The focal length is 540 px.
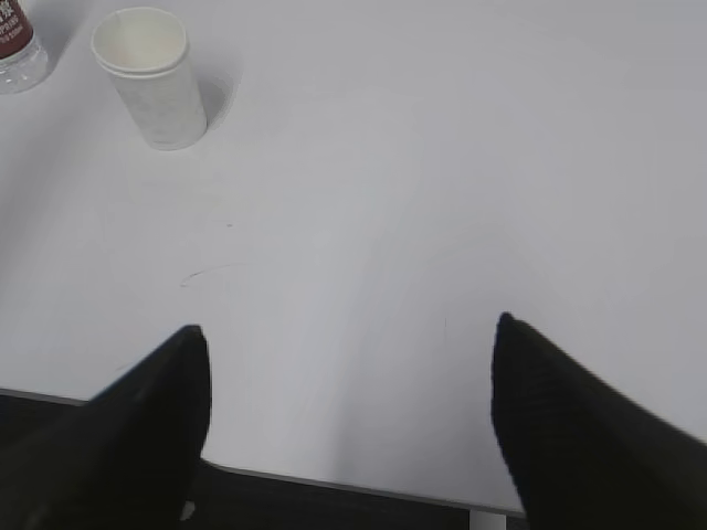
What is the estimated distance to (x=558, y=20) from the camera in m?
0.545

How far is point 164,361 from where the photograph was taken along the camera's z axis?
99 mm

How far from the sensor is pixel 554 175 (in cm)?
43.4

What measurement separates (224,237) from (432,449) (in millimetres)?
206

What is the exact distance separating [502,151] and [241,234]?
0.726ft

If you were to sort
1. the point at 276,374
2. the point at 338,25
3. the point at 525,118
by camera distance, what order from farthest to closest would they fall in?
the point at 338,25 > the point at 525,118 > the point at 276,374

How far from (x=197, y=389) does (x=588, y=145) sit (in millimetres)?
424

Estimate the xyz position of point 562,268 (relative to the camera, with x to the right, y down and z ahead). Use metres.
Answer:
(0.147, 0.017, 0.387)

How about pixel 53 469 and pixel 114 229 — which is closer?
pixel 53 469

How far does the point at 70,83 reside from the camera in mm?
489

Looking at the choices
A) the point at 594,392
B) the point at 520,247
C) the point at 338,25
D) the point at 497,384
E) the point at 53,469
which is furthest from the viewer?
the point at 338,25

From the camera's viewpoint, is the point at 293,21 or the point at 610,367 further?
the point at 293,21

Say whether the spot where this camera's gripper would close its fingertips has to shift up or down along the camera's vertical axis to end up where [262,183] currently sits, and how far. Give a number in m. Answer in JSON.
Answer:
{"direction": "up", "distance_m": 0.074}

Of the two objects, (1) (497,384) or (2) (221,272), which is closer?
(1) (497,384)

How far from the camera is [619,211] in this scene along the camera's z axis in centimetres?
41.5

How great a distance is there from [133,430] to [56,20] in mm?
582

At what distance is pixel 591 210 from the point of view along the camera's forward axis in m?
0.415

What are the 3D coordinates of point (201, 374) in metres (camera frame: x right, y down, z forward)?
(-0.032, 0.027, 0.112)

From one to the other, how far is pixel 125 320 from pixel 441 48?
370 millimetres

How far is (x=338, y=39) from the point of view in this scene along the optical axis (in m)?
0.527

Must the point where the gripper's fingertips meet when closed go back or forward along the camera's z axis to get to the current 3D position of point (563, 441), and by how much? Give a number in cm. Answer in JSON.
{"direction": "back", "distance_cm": 3.4}

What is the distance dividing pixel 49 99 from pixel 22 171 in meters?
0.082

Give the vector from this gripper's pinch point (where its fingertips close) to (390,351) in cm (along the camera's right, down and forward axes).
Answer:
(2.4, 4.4, 23.2)

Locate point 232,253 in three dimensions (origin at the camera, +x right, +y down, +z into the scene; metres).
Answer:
(-0.089, 0.006, 0.393)

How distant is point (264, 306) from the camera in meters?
0.370

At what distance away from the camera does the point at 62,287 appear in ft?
1.234

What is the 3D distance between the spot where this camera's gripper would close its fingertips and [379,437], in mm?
221
